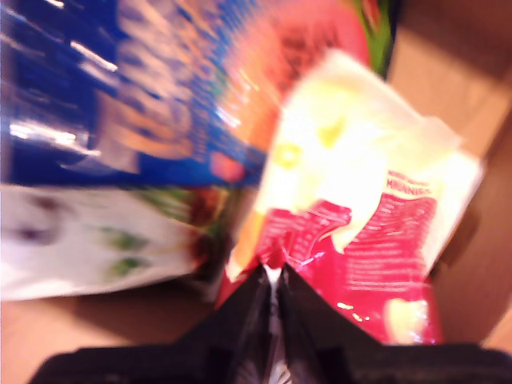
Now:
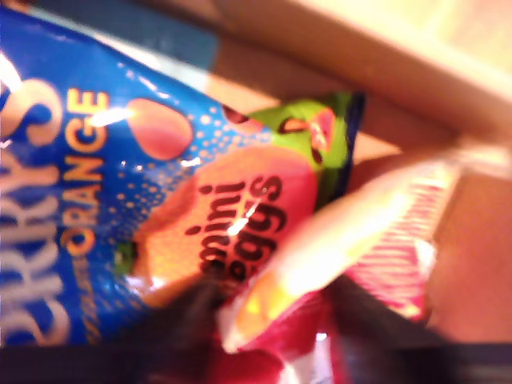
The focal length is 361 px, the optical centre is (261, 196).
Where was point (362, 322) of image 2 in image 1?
on the gripper
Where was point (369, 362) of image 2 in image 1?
on the gripper
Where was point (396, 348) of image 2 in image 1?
on the gripper
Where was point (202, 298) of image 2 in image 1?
on the gripper
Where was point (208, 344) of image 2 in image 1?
on the gripper
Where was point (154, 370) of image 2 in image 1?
on the gripper
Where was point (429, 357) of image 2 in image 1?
on the gripper
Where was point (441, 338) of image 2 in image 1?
on the gripper
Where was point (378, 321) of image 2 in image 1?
on the gripper
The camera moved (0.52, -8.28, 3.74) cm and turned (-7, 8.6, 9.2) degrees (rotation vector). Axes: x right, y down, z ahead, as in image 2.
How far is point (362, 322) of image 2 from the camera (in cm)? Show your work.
In image 1: it moves with the camera, so can't triangulate
Estimated depth: about 9.6 cm
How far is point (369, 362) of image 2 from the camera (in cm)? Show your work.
In image 1: it moves with the camera, so can't triangulate
Estimated depth: about 9.4 cm
